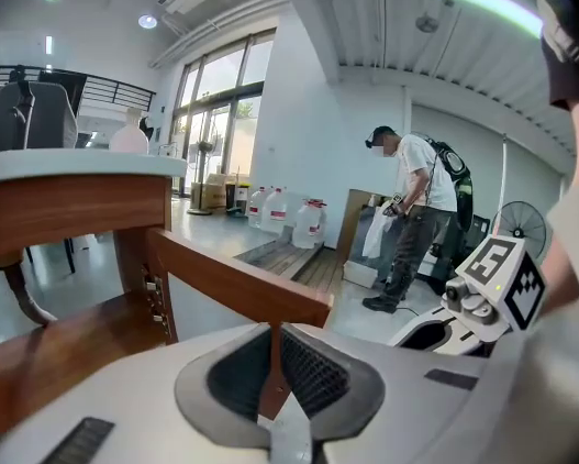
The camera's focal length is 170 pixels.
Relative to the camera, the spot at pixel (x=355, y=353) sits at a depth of 2.5in.
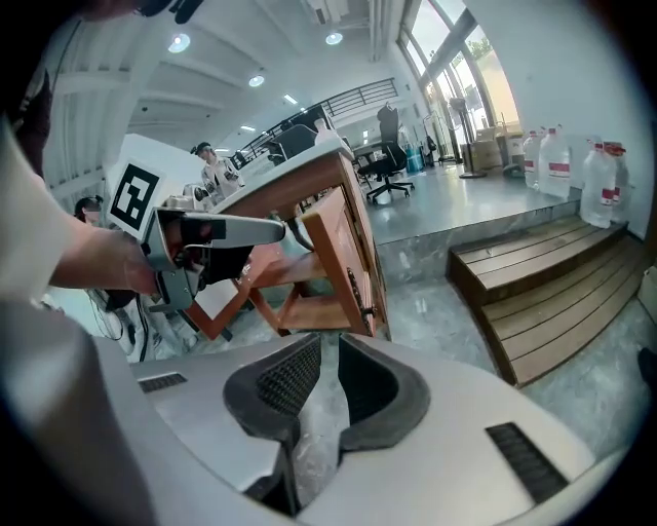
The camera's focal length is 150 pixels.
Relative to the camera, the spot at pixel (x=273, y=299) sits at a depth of 48.8in.
